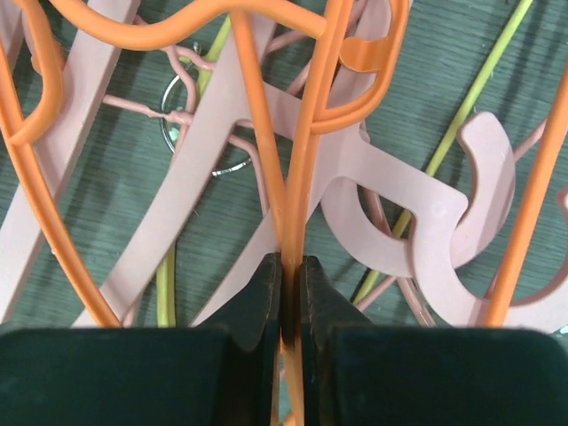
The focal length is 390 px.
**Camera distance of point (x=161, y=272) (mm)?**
189

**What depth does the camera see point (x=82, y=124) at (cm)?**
15.4

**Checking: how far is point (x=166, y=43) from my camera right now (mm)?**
117

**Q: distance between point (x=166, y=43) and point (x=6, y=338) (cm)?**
10.4

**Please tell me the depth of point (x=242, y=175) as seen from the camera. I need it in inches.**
7.3

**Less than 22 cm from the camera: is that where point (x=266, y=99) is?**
Yep.

